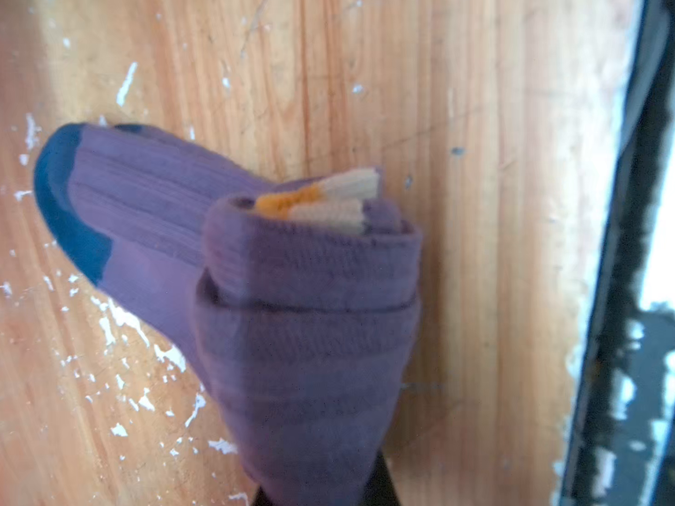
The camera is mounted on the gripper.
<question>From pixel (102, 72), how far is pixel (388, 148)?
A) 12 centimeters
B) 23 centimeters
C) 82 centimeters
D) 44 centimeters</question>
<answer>A</answer>
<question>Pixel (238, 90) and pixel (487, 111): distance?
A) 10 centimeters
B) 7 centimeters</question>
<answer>B</answer>
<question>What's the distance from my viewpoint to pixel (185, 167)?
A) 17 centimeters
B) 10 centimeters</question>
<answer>B</answer>
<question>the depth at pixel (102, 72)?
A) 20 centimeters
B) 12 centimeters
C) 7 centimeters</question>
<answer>B</answer>
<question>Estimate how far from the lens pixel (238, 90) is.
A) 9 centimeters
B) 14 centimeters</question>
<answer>A</answer>
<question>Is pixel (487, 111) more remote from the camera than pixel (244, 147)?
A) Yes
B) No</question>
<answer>B</answer>
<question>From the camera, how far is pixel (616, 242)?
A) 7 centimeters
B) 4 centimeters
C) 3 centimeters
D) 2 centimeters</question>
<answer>A</answer>
